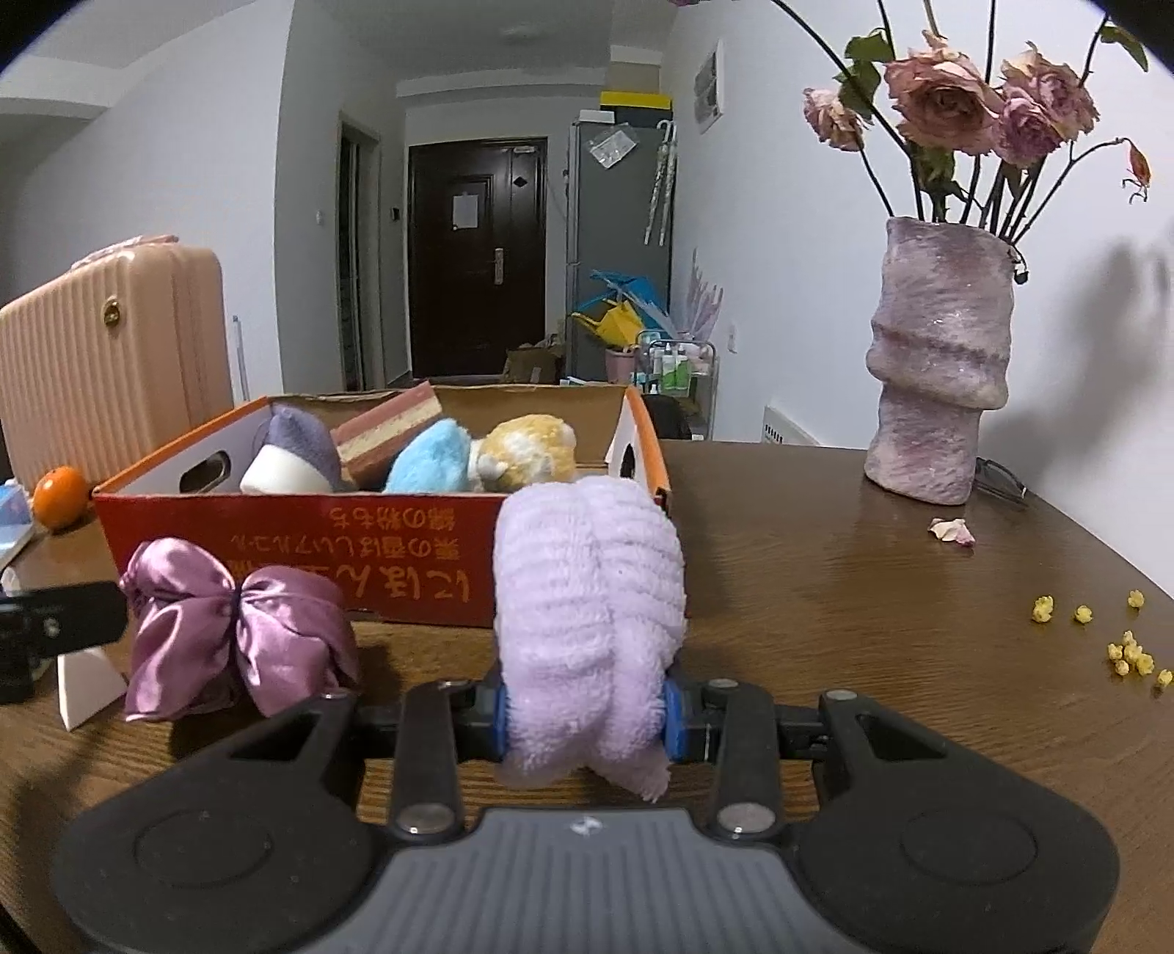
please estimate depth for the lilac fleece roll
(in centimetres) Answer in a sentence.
I'd estimate 11.9 centimetres.
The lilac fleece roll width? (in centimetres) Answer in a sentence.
I'd say 4.4 centimetres.
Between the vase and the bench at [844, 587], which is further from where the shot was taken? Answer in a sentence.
It's the vase.
